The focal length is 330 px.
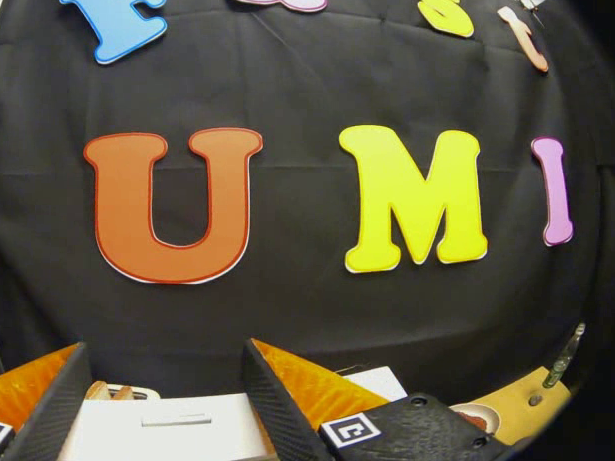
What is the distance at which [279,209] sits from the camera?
1.790ft

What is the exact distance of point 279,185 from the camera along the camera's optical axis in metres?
0.54

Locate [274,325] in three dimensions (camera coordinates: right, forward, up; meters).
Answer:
(-0.049, 0.548, -0.191)

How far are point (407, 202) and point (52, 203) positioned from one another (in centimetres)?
65.8

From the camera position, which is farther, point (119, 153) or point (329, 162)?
point (329, 162)

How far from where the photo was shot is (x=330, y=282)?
0.57 m

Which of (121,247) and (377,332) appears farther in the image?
(377,332)

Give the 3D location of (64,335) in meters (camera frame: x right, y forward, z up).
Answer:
(-0.421, 0.429, -0.236)

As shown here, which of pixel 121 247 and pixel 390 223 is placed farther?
pixel 390 223

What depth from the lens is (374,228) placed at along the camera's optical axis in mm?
588

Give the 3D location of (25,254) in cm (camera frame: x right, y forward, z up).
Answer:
(-48.2, 39.4, -5.7)

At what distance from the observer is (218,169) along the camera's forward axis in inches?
20.22

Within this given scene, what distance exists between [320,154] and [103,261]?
44.1 cm

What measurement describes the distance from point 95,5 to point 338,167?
0.64 m

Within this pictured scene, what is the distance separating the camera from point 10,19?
0.33m

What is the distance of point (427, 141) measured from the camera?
0.61m

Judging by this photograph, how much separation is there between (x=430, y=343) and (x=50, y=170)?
853 millimetres

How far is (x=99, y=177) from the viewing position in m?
0.45

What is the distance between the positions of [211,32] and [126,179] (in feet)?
1.22

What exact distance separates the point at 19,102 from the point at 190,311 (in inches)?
22.57

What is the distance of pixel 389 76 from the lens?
580 mm
